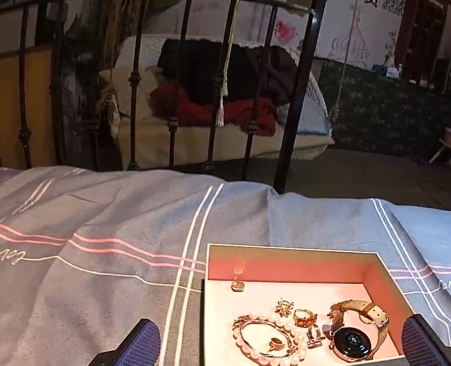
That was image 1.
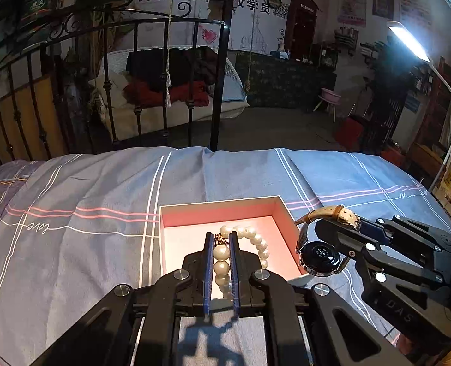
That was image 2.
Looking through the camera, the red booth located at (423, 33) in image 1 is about 8 ft away.
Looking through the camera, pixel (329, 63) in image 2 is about 8 ft away.
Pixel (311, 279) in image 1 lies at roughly 1 ft from the camera.
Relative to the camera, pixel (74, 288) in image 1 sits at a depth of 1 ft.
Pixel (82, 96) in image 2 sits 5 ft from the camera.
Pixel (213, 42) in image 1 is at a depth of 5 ft.
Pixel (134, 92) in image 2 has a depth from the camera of 4 ft.
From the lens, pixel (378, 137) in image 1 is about 8 ft away.
